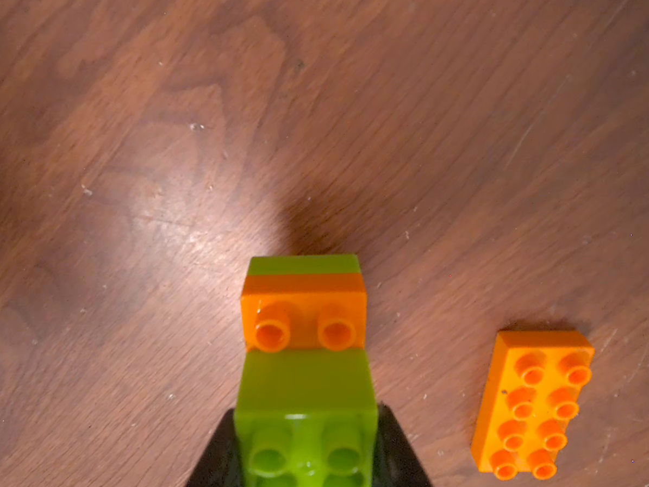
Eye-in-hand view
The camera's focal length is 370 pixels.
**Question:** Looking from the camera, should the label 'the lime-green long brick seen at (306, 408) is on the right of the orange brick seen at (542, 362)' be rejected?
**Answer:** Yes.

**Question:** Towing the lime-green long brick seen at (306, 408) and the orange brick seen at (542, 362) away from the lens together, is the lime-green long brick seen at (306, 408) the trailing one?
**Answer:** Yes.

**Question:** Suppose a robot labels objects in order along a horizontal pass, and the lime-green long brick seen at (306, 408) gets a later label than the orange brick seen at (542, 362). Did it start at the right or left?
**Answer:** Right.

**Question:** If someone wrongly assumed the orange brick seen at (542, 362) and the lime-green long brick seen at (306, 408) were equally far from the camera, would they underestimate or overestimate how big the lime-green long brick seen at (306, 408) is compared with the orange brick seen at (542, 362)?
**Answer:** Overestimate.

